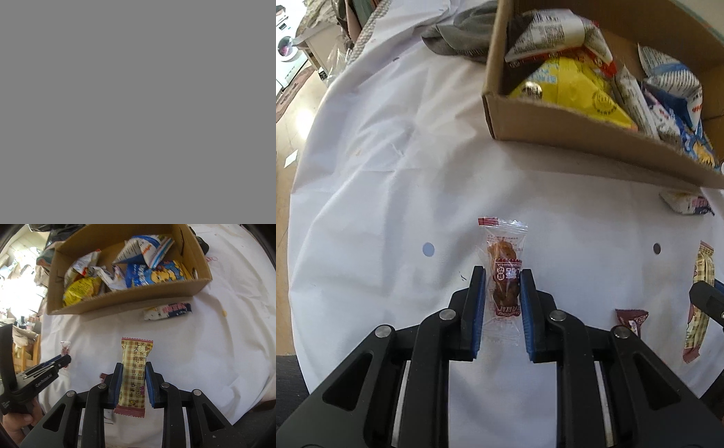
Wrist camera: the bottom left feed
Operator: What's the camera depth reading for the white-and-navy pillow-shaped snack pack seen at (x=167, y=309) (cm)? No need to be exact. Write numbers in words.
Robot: sixteen centimetres
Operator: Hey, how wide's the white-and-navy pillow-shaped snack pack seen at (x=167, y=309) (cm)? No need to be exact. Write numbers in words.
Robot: two centimetres
